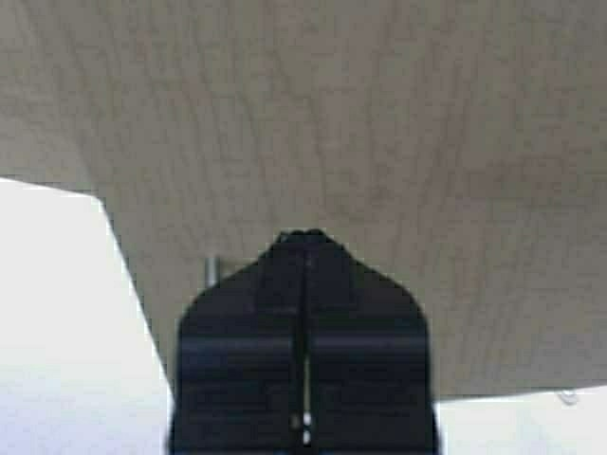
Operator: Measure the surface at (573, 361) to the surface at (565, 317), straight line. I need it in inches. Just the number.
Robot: 1.7
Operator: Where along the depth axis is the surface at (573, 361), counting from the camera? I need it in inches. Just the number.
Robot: 13.9
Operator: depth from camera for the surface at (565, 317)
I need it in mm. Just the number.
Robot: 325
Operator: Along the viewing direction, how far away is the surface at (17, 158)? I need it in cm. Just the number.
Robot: 45.7
